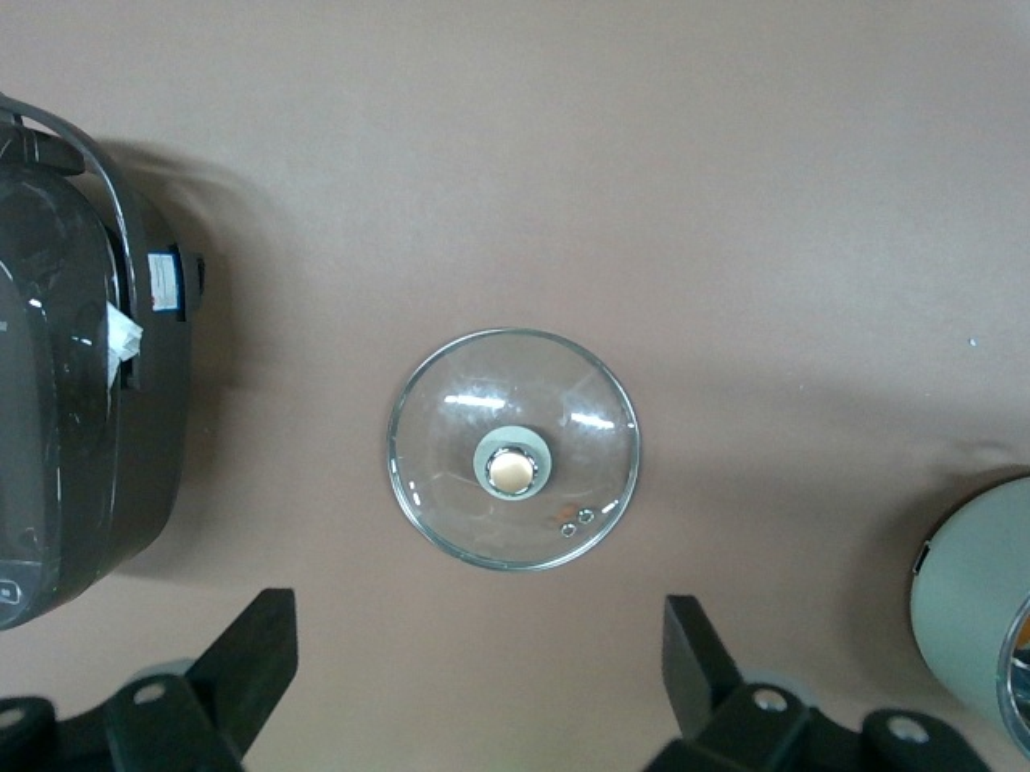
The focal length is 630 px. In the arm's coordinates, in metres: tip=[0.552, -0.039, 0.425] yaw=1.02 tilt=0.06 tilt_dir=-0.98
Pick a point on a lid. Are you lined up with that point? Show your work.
Lid: pixel (512, 441)
Going straight down, the gripper lands at: (520, 394)
Error right in the image ≈ -0.007 m
Error up in the image ≈ -0.037 m
Image right, in the arm's axes = (cos(yaw), sin(yaw)) = (cos(1.02), sin(1.02)) = (0.523, 0.852)
Image up, in the arm's axes = (-sin(yaw), cos(yaw)) = (-0.852, 0.523)
Move = error right × image right + error up × image up = -0.007 × (0.523, 0.852) + (-0.037) × (-0.852, 0.523) = (0.028, -0.025) m
Target = tip + move = (0.552, -0.039) + (0.028, -0.025) = (0.580, -0.064) m
Distance to move = √(0.028² + (-0.025)²) = 0.038 m
Lined up (within 0.02 m)? 0.038 ≥ 0.02, so no
